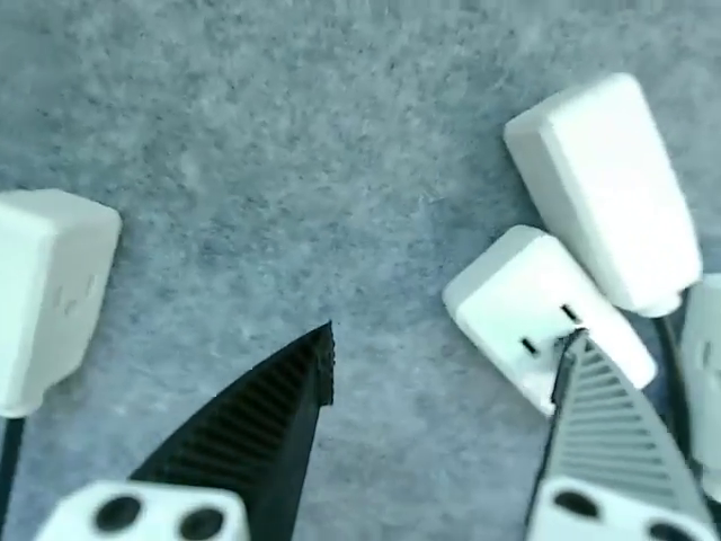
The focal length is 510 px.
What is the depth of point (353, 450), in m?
0.15
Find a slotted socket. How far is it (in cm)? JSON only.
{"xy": [518, 309], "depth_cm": 12.4}
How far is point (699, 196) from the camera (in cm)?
13.0
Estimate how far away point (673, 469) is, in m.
0.08
